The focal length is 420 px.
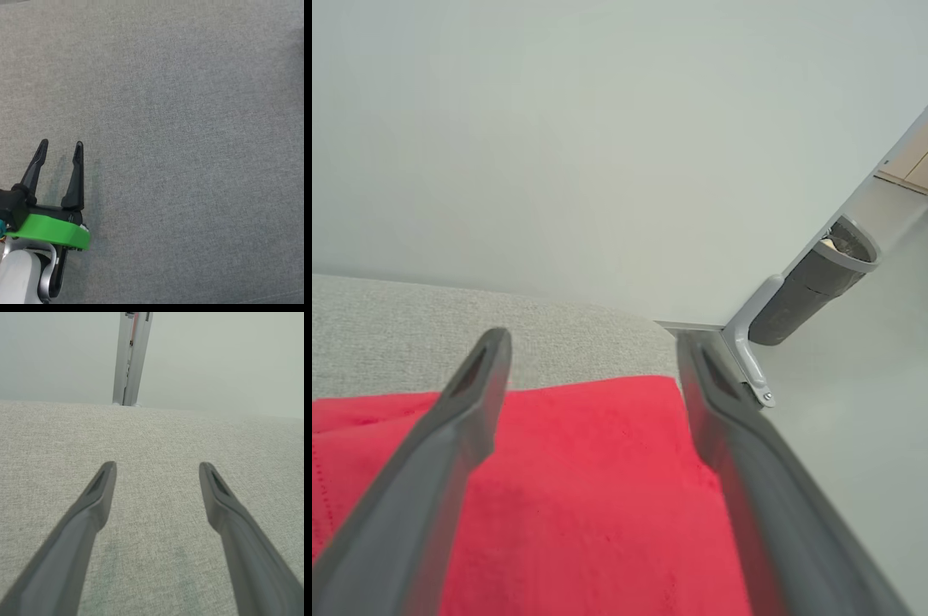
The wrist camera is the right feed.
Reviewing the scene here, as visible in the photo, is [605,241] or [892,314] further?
[892,314]

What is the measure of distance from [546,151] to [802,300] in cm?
76.1

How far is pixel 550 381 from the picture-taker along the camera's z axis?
0.29m

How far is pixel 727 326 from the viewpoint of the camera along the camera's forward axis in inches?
37.62

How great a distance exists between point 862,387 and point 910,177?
8.596ft

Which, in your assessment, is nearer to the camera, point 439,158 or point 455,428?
point 455,428

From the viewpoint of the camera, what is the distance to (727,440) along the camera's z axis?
0.260 feet

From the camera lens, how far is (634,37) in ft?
1.53

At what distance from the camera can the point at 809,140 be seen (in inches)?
25.42

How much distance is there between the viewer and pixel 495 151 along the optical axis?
0.51m

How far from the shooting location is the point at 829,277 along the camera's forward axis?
0.95 meters

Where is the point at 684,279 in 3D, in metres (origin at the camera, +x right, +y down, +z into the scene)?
(0.116, -0.053, 0.789)

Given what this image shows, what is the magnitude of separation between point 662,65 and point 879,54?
1.003 feet

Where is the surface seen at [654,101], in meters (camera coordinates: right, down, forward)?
(0.043, -0.257, 0.530)

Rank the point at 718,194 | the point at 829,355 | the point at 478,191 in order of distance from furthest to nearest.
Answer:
the point at 829,355 > the point at 718,194 > the point at 478,191

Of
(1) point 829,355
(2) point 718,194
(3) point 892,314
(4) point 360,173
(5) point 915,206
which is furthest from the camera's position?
(5) point 915,206

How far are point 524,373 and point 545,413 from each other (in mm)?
72

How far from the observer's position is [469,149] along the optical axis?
1.631ft

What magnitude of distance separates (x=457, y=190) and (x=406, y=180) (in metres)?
0.06

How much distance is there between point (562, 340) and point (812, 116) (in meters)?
0.52

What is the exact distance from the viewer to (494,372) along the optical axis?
0.303ft

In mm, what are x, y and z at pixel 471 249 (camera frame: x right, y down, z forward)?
(-217, -86, 598)

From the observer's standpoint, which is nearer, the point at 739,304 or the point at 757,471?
the point at 757,471
